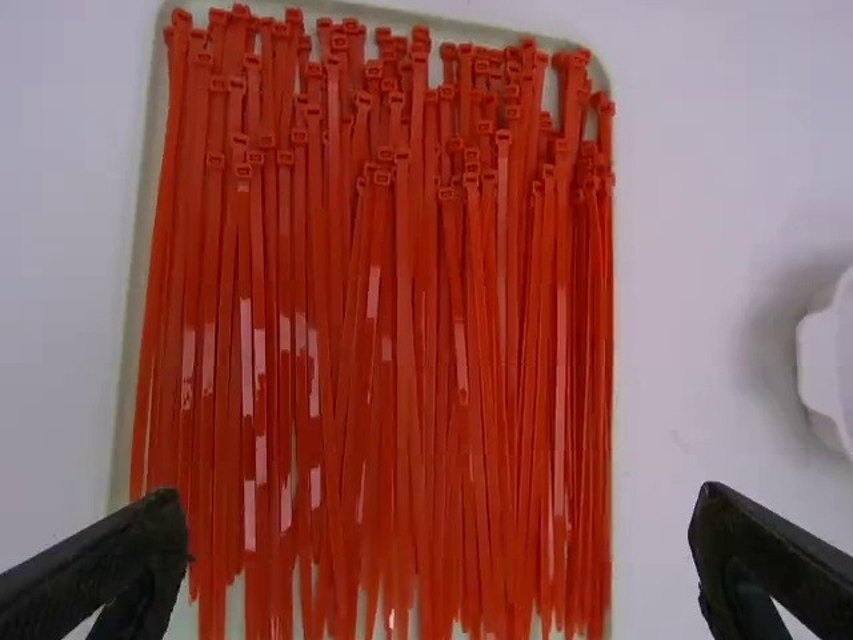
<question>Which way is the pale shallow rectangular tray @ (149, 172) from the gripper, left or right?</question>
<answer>Left.</answer>
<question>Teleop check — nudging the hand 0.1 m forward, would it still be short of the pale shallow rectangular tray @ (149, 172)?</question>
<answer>Yes.</answer>
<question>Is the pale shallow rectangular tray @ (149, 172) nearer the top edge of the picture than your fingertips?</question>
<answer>Yes.</answer>
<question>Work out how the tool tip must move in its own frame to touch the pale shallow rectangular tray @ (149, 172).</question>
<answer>0.148 m to the left / 0.027 m up / 0.201 m forward.</answer>
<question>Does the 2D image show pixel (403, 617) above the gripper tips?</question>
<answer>No.</answer>
